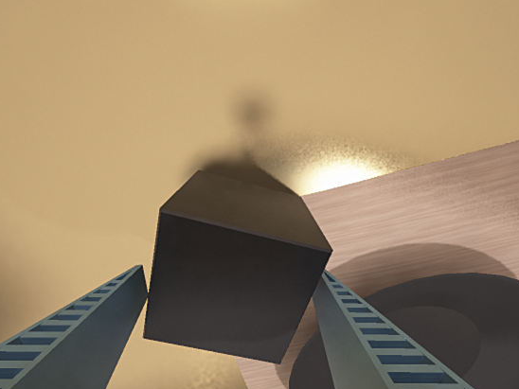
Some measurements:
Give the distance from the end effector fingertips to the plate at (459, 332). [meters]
0.173 m
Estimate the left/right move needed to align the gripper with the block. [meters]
right by 0.004 m
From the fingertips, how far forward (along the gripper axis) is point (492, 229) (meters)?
0.040 m
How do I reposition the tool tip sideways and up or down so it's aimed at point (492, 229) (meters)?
right by 0.149 m; up by 0.006 m
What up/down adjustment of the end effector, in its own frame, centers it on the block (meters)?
up by 0.020 m
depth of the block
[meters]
0.079 m
